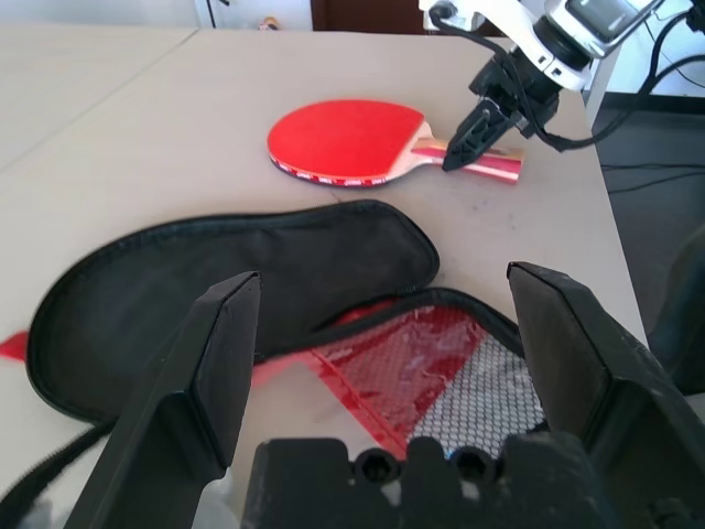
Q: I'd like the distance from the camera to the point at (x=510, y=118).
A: The z-distance from the camera to the point at (x=510, y=118) is 38.3 cm.
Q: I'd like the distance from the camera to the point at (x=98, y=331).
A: The z-distance from the camera to the point at (x=98, y=331) is 28.6 cm.
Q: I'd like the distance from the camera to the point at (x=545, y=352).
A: The z-distance from the camera to the point at (x=545, y=352) is 10.0 cm.
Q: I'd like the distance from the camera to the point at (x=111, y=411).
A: The z-distance from the camera to the point at (x=111, y=411) is 24.4 cm.
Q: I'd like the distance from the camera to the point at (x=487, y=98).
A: The z-distance from the camera to the point at (x=487, y=98) is 38.4 cm.
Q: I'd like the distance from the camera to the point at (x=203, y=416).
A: The z-distance from the camera to the point at (x=203, y=416) is 8.1 cm.
